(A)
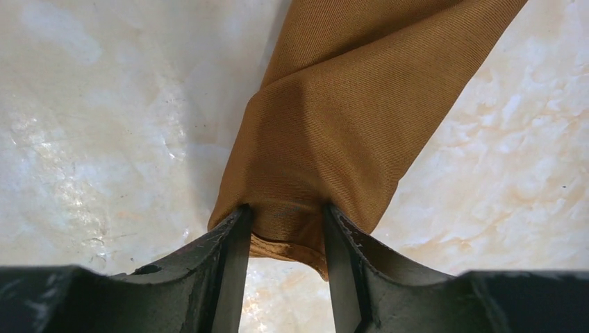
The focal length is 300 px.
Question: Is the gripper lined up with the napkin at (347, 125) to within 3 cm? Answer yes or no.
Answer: No.

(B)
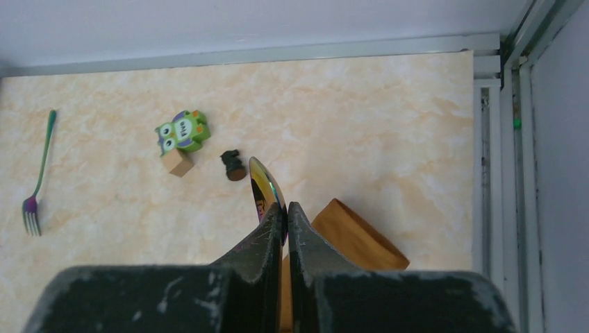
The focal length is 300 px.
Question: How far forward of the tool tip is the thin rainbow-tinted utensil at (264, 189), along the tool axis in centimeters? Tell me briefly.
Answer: 1.3 cm.

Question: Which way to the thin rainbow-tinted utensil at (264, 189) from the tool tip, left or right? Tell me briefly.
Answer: left

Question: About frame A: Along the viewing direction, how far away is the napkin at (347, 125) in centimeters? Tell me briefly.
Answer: Maybe 13.5 cm.

